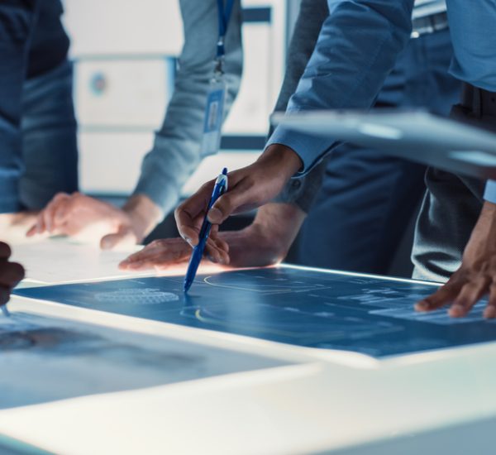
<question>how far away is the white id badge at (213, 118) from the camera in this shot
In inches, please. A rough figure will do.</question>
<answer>about 64in</answer>
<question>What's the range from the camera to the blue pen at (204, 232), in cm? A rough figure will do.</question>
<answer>about 127cm</answer>
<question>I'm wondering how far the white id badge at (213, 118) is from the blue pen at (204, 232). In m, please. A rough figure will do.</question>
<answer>about 0.38m</answer>
